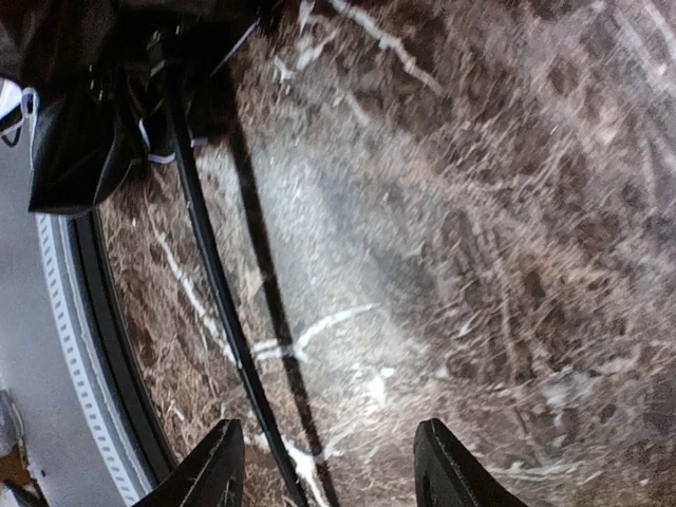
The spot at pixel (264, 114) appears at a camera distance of 173 millimetres.
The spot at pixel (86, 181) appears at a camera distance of 179 millimetres.
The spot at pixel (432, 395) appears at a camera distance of 146 millimetres.
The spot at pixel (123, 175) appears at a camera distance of 196 millimetres.
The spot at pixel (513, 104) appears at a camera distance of 126 millimetres.
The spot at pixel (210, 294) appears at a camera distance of 193 millimetres.
